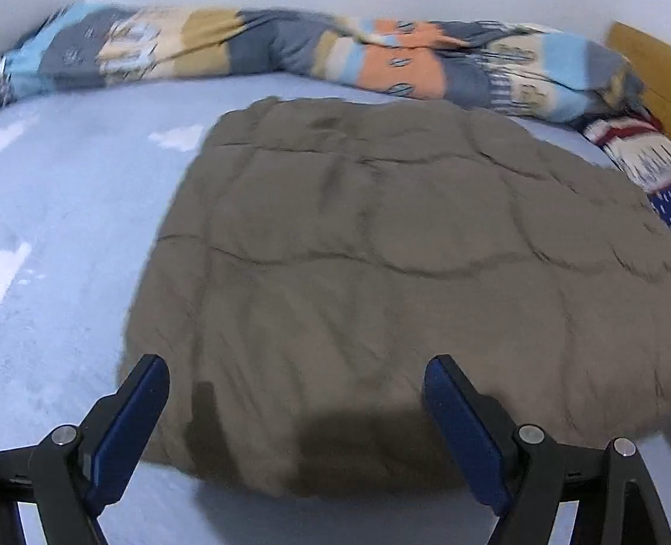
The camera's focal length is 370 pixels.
For the rolled patterned blanket at x=300, y=53 versus the bed at x=2, y=367, the deeper object is the rolled patterned blanket.
Of the two, the flat brown quilt at x=418, y=264 and the spot at x=107, y=135, the one nearest the camera is the flat brown quilt at x=418, y=264.
Of the spot at x=175, y=523 and the spot at x=491, y=202, the one in front from the camera's view is the spot at x=175, y=523.
The rolled patterned blanket at x=300, y=53 and the spot at x=223, y=71 are 158 mm apart.
